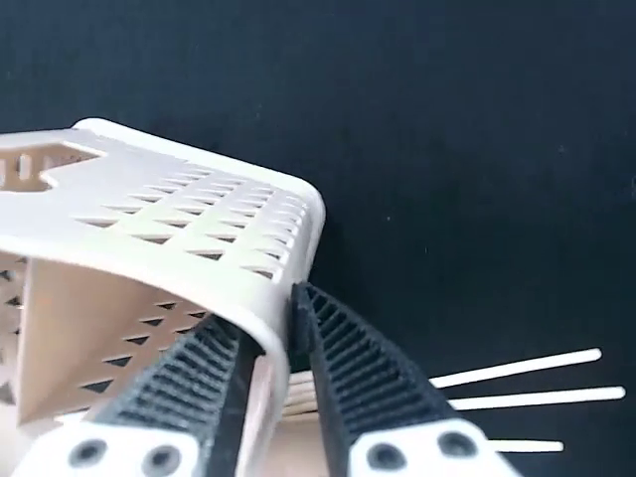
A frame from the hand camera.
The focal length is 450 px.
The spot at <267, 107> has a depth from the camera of 281 mm.
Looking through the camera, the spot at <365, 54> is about 281 mm away.
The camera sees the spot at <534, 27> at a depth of 275 mm.
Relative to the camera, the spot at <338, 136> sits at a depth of 276 mm.
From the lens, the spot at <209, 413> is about 86 mm away.
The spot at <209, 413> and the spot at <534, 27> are 291 mm apart.
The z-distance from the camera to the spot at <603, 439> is 247 mm.
